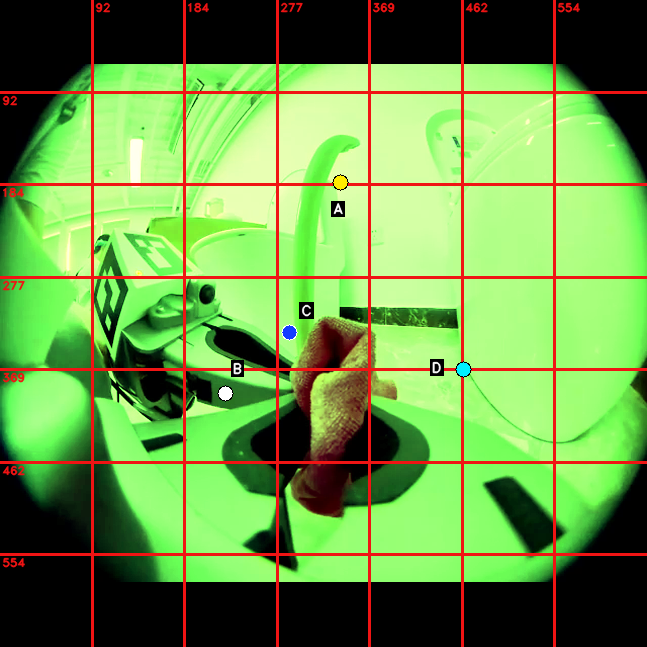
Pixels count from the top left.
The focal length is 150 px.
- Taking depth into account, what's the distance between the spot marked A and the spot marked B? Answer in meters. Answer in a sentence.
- A string stretched from the spot marked A to the spot marked B would measure 1.020 m.
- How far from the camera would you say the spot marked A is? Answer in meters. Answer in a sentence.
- The range from the camera to the spot marked A is 0.688 m.
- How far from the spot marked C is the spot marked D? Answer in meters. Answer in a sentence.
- The actual distance between the spot marked D and the spot marked C is close to 0.526 m.
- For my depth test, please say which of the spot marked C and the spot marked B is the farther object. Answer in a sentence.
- Of the spot marked C and the spot marked B, the camera is farther from the spot marked C.
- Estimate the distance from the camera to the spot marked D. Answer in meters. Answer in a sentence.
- Seen from the camera, the spot marked D lies at a depth of 0.316 m.
